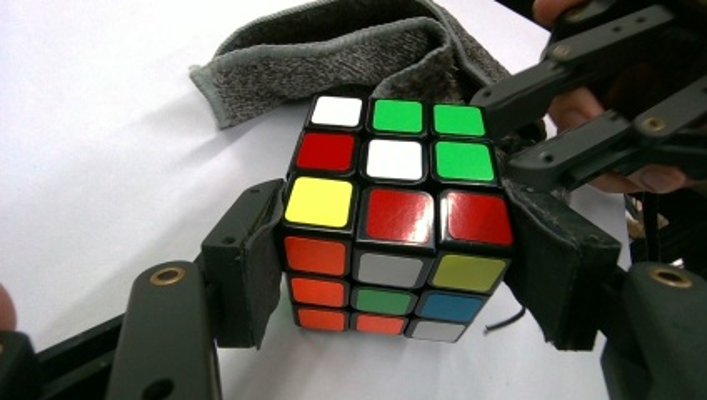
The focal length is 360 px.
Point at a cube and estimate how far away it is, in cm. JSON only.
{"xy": [396, 219], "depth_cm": 8.4}
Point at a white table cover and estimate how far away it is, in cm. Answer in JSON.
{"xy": [90, 157], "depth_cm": 13.7}
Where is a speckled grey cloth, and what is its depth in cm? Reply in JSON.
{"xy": [334, 50], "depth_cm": 16.0}
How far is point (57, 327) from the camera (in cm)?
10.2
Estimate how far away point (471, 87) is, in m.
0.181
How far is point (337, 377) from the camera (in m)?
0.120
